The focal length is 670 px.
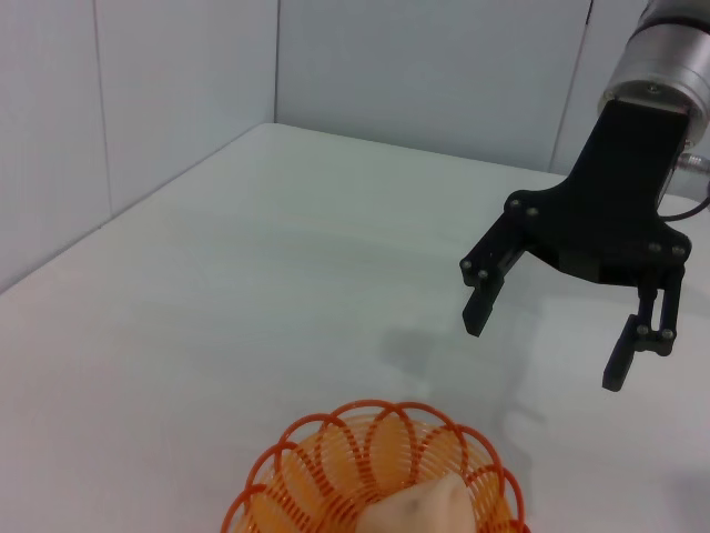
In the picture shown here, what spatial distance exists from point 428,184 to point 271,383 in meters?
0.42

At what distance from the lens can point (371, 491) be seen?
35.7 centimetres

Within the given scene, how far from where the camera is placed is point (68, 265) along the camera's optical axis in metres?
0.56

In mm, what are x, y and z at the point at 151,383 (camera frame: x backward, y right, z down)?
(-445, -129, 75)

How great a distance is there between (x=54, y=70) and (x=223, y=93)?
0.30 m

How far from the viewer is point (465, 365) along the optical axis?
1.633ft

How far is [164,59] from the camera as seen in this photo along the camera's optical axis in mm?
666

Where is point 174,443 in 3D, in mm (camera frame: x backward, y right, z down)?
(-402, -102, 103)

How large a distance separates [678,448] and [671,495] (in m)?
0.05

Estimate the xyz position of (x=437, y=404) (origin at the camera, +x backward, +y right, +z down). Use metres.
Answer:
(-0.457, 0.061, 0.091)

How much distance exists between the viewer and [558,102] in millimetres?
853

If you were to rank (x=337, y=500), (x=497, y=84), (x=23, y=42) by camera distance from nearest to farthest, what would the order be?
1. (x=337, y=500)
2. (x=23, y=42)
3. (x=497, y=84)

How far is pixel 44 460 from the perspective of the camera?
0.38 metres

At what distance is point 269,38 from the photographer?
0.89 m

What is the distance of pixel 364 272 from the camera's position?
0.60m

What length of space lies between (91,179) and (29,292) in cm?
12.2

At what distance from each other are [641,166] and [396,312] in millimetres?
232

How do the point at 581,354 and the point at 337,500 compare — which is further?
the point at 581,354

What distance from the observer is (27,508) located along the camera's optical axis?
1.158ft

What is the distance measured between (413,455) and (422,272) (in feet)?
0.87

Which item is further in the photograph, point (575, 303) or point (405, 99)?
point (405, 99)

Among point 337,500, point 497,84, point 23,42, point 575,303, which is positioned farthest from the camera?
point 497,84
